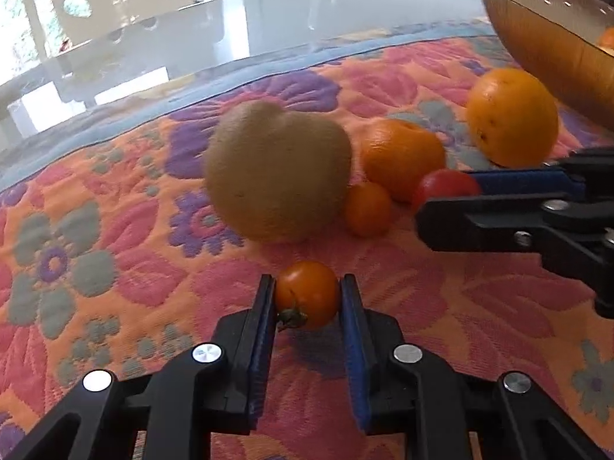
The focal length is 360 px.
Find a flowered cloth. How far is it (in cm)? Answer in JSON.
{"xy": [106, 261], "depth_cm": 14.8}
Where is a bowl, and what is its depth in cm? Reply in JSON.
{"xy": [547, 24], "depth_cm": 16.5}
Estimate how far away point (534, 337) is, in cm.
11.7
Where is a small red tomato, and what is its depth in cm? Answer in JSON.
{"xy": [443, 182], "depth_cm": 12.3}
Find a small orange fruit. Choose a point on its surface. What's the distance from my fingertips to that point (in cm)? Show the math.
Where the fingertips would meet: pixel (305, 291), depth ≈ 13.1 cm
Small orange fruit: pixel (368, 205), depth ≈ 14.5 cm
Forward = object depth − fingertip depth = 14.5 − 13.1 = 1.4 cm
Right of the fingertips ≈ 2.6 cm
Down from the fingertips ≈ -3.2 cm
Straight-line distance = √(forward² + right² + down²) = √(1.4² + 2.6² + (-3.2)²) = 4.4 cm
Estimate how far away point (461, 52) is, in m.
0.272
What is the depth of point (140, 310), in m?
0.132
